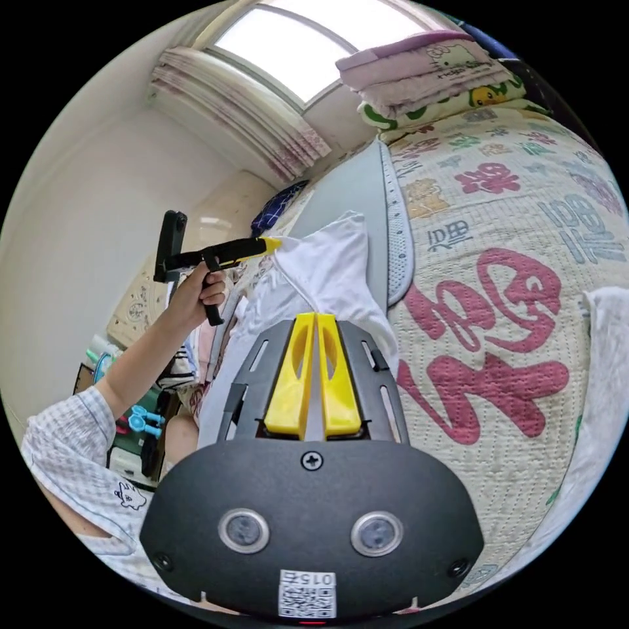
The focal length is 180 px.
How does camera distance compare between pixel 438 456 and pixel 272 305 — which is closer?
pixel 438 456

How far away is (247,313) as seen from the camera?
0.615m

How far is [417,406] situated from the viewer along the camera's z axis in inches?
6.99

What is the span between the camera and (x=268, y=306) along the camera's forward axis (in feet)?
1.696

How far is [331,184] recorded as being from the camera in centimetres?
87.2

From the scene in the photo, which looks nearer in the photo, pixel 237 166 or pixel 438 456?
pixel 438 456

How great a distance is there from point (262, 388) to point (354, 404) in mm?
38

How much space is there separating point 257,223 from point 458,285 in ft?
5.608

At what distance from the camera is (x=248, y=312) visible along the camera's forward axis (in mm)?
610

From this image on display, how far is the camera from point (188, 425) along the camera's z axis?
1.866ft

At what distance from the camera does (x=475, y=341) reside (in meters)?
0.160

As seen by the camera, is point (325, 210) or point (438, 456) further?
point (325, 210)

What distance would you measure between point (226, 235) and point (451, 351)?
6.187ft

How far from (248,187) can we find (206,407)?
2.235 m

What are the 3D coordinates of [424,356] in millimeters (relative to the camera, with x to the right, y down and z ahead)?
(137, 45, 199)

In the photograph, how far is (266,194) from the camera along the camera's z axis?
72.68 inches

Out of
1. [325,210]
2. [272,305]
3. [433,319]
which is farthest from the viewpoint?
[325,210]

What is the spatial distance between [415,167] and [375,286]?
480mm

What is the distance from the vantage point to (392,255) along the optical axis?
0.989ft

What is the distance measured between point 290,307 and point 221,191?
2.008m

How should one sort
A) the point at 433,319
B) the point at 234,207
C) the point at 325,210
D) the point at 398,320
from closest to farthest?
the point at 433,319, the point at 398,320, the point at 325,210, the point at 234,207

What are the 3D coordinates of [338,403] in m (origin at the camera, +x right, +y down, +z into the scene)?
(0.010, 0.032, 0.067)

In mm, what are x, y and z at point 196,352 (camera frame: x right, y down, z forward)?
(-435, 124, 605)
